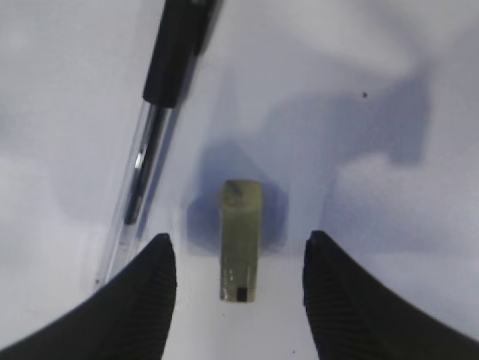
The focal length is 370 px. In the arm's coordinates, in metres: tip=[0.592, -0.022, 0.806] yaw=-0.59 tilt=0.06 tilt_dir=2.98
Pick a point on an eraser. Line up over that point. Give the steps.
Eraser: pixel (239, 238)
Spot straight below the gripper: (237, 242)
Offset right in the image ≈ 0.001 m
Offset up in the image ≈ 0.009 m
Image right, in the arm's axes = (cos(yaw), sin(yaw)) = (cos(-0.59), sin(-0.59)) = (0.831, -0.556)
Image up, in the arm's axes = (-sin(yaw), cos(yaw)) = (0.556, 0.831)
Move = offset right * image right + offset up * image up = 0.001 * (0.831, -0.556) + 0.009 * (0.556, 0.831) = (0.006, 0.007) m
Goal = tip + move = (0.592, -0.022) + (0.006, 0.007) = (0.598, -0.015) m
Distance to move = sqrt(0.006^2 + 0.007^2) = 0.009 m
Lined up already (within 0.02 m)? 0.009 < 0.02, so yes
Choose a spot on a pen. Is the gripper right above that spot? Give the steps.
Pen: pixel (153, 135)
Spot straight below the gripper: (237, 242)
Offset right in the image ≈ -0.027 m
Offset up in the image ≈ 0.033 m
Image right, in the arm's axes = (cos(yaw), sin(yaw)) = (cos(-0.59), sin(-0.59)) = (0.831, -0.556)
Image up, in the arm's axes = (-sin(yaw), cos(yaw)) = (0.556, 0.831)
Move = offset right * image right + offset up * image up = -0.027 * (0.831, -0.556) + 0.033 * (0.556, 0.831) = (-0.004, 0.042) m
Goal = tip + move = (0.592, -0.022) + (-0.004, 0.042) = (0.588, 0.020) m
Distance to move = sqrt((-0.004)^2 + 0.042^2) = 0.042 m
Lined up (within 0.02 m)? 0.042 >= 0.02, so no
